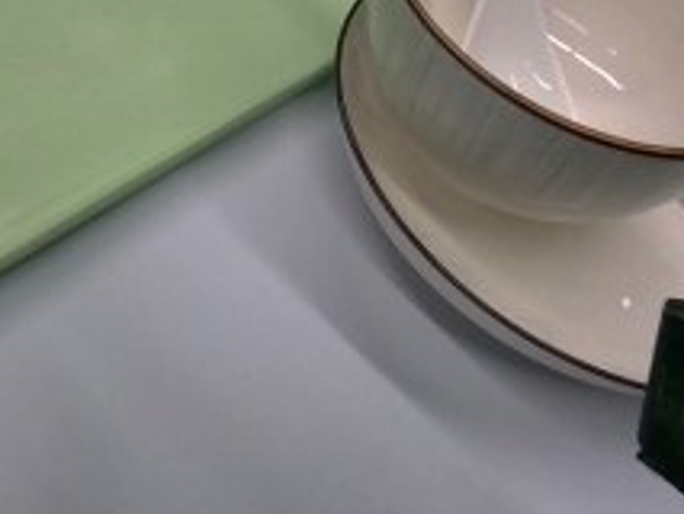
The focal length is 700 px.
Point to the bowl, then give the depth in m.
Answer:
[592,69], 0.243 m

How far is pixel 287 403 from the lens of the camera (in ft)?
0.604

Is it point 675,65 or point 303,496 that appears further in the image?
point 675,65

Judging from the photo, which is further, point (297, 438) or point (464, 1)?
point (464, 1)

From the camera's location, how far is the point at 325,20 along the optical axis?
272 mm

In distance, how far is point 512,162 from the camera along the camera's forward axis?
0.589ft

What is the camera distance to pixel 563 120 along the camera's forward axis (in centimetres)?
16.7

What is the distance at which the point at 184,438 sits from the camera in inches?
6.68

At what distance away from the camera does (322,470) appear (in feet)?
0.582

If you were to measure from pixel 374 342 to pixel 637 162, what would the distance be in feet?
0.265

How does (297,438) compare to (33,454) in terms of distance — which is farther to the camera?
(297,438)

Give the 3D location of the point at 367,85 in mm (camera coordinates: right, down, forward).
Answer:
(7, -52, 217)

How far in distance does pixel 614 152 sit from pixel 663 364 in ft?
0.285

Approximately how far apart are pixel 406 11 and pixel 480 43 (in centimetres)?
5.3

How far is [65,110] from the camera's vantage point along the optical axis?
0.687ft

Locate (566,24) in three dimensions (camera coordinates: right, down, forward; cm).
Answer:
(7.4, -7.8, 24.8)

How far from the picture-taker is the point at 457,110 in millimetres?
179

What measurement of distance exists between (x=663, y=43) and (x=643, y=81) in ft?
0.040
